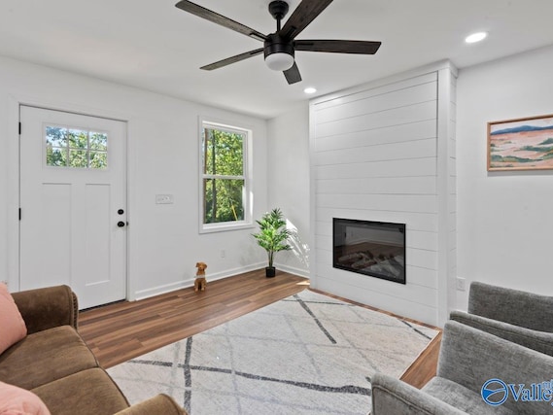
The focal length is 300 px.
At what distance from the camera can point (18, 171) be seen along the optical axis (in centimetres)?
272

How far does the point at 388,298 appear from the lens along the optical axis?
10.5 ft

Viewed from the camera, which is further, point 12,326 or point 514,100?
point 514,100

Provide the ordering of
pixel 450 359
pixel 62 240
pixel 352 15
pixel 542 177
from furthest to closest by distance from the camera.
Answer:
pixel 62 240 → pixel 542 177 → pixel 352 15 → pixel 450 359

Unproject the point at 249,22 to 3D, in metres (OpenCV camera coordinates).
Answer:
(-0.20, -1.35, 2.15)

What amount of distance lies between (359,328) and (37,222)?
3.25m

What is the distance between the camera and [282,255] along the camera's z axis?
15.7 feet

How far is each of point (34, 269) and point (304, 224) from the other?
3.22 metres

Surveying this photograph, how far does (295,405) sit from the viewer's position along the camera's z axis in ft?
5.82

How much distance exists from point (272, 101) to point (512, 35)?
2503mm

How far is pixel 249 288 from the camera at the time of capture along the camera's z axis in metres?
3.90

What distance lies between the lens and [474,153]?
113 inches

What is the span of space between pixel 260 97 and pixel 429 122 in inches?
78.5

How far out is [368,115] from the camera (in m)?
3.31

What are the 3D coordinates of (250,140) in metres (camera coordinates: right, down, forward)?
(-0.43, -1.08, 4.75)

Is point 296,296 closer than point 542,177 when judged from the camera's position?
No

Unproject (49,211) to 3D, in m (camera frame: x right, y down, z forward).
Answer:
(-2.27, 0.04, 2.90)

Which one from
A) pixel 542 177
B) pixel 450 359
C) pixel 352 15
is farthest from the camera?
pixel 542 177

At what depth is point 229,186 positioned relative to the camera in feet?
15.2

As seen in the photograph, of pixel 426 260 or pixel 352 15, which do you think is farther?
pixel 426 260

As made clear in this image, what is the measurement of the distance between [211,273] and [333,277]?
1734 millimetres

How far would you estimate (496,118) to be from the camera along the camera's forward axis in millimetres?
2751

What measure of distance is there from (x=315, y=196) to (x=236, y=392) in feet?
8.19
